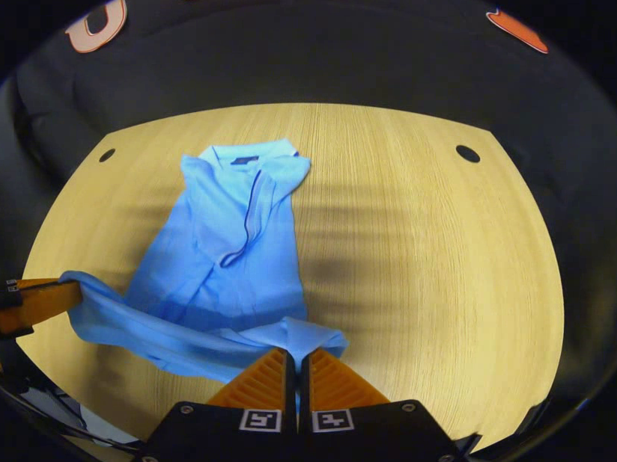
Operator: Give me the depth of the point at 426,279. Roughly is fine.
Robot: 24cm
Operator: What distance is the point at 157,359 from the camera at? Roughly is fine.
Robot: 17cm
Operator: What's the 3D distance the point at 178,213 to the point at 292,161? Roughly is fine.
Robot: 18cm
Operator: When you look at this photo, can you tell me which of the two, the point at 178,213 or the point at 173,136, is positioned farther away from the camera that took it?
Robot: The point at 173,136
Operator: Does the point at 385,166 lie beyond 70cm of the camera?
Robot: No
